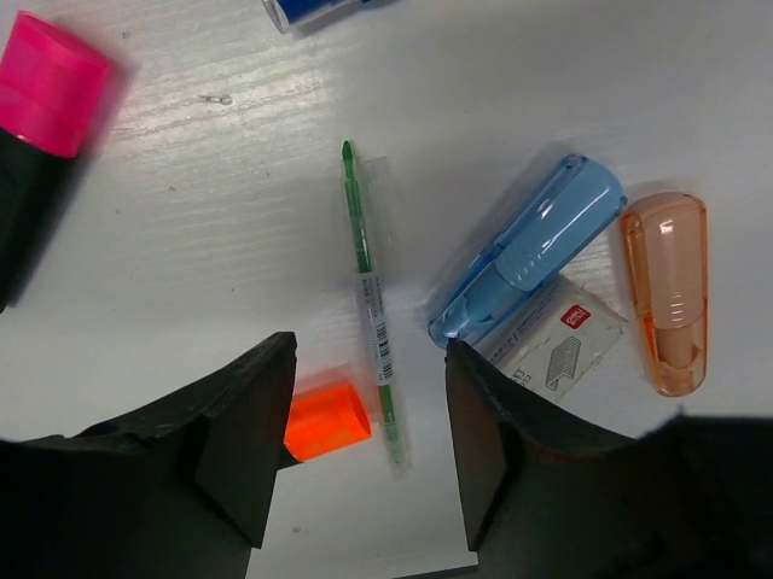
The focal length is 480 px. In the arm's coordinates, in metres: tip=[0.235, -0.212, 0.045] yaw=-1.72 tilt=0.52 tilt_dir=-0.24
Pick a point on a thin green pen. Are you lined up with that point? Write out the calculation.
Thin green pen: pixel (368, 276)
Spot straight below the gripper: (366, 306)
Gap right in the image ~ 0.000 m
Gap up in the image ~ 0.012 m
Image right, in the arm's axes = (cos(yaw), sin(yaw)) = (cos(-1.72), sin(-1.72)) = (-0.149, -0.989)
Image up, in the arm's axes = (-sin(yaw), cos(yaw)) = (0.989, -0.149)
Move = gap right * image right + gap up * image up = 0.000 * (-0.149, -0.989) + 0.012 * (0.989, -0.149) = (0.012, -0.002) m
New position = tip + move = (0.235, -0.212) + (0.012, -0.002) = (0.247, -0.214) m
Length of the move = sqrt(0.012**2 + (-0.002)**2) = 0.012 m
Lined up (within 0.02 m)? 0.012 < 0.02, so yes
